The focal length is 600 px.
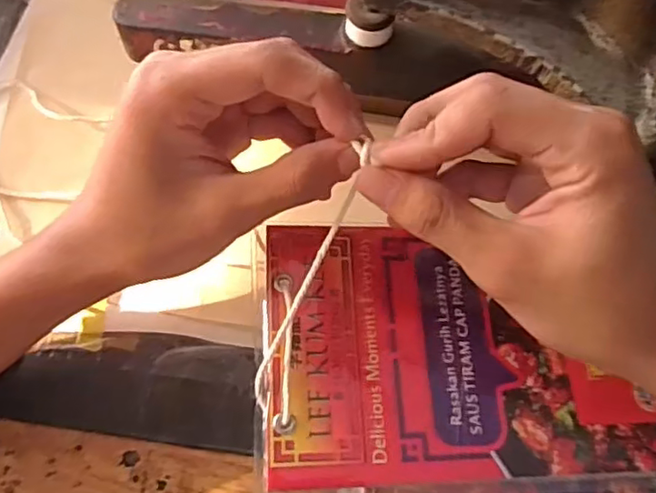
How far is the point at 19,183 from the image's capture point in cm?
32.8

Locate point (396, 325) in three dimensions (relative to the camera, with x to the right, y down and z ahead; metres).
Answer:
(0.028, 0.032, 0.248)

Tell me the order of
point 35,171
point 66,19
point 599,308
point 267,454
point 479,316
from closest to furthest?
point 599,308, point 267,454, point 479,316, point 35,171, point 66,19

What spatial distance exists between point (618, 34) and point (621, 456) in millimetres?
167

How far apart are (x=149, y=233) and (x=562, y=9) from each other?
0.192 meters

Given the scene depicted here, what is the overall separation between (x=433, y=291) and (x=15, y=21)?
305 mm

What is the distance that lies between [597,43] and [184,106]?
0.170 meters

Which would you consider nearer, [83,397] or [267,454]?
[267,454]

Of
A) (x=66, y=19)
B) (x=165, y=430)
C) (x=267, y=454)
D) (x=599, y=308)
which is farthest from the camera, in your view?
(x=66, y=19)

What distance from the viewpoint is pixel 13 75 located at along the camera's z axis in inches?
13.93

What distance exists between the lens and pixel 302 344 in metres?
0.240

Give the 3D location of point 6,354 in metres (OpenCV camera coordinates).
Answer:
(-0.134, 0.045, 0.253)

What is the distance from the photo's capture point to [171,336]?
0.998 feet

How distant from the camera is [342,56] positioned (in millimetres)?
291

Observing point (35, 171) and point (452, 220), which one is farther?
point (35, 171)

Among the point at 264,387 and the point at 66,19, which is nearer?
the point at 264,387

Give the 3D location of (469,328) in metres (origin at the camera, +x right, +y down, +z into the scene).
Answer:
(0.059, 0.034, 0.252)

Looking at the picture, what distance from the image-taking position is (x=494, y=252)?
20.3cm

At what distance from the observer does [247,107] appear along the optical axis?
24.5 cm

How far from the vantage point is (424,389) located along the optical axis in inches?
9.46

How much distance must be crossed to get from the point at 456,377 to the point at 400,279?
0.046 meters

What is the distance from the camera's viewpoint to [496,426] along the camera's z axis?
0.238 m

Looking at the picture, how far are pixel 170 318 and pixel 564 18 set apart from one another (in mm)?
228
